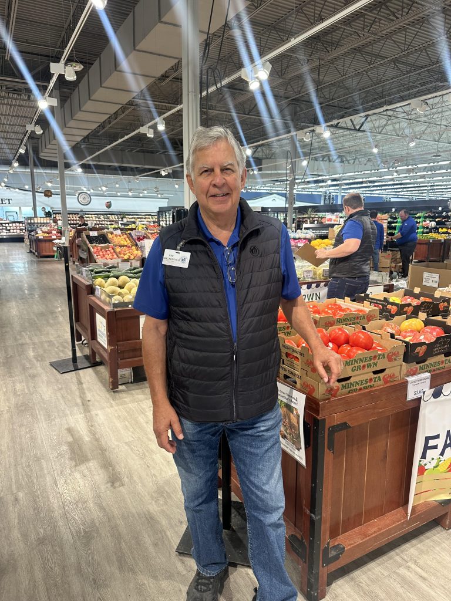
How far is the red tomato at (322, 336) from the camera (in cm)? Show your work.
Opposite edges: (317, 328), (327, 346)
Real span ≈ 9.5 cm
Span in the image = √((327 - 317)² + (346 - 328)²) = 21 px
Focal length ≈ 410 px
Depth = focal length · real span / span in the image = 410 · 9.5 / 21 = 185.5 cm
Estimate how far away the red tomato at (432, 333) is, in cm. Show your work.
Opposite edges: (421, 330), (444, 334)
Real span ≈ 11.9 cm
Span in the image = √((444 - 421)² + (334 - 330)²) = 23 px
Depth = focal length · real span / span in the image = 410 · 11.9 / 23 = 212.1 cm
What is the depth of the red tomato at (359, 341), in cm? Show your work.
Opposite edges: (349, 340), (373, 340)
Real span ≈ 10.9 cm
Span in the image = 373 - 349 = 24 px
Depth = focal length · real span / span in the image = 410 · 10.9 / 24 = 186.2 cm
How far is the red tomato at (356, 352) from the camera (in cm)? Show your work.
Opposite edges: (348, 358), (366, 350)
Real span ≈ 8.1 cm
Span in the image = √((366 - 348)² + (358 - 350)²) = 20 px
Depth = focal length · real span / span in the image = 410 · 8.1 / 20 = 166.1 cm
